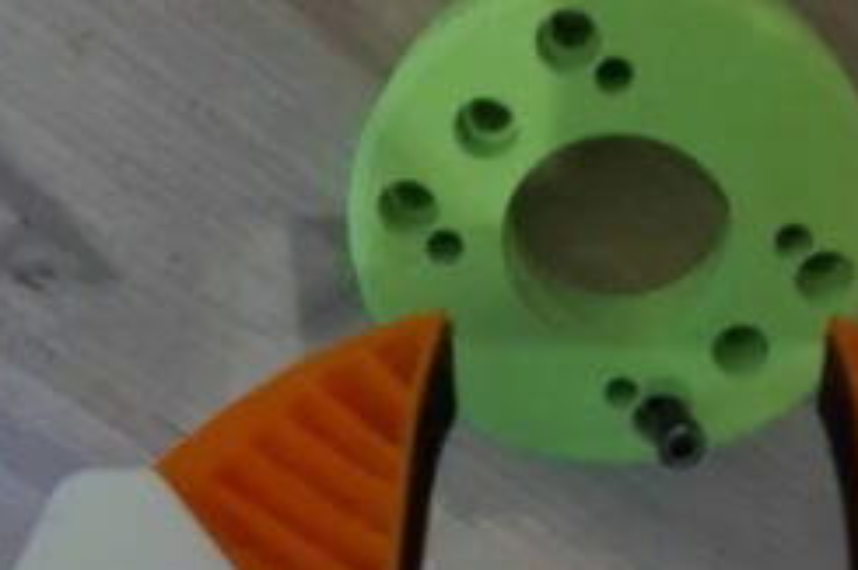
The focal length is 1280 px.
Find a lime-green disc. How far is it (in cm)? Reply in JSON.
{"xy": [621, 43], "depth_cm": 19.4}
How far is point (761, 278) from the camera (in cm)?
22.1
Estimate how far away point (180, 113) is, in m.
0.221
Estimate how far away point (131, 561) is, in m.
0.125
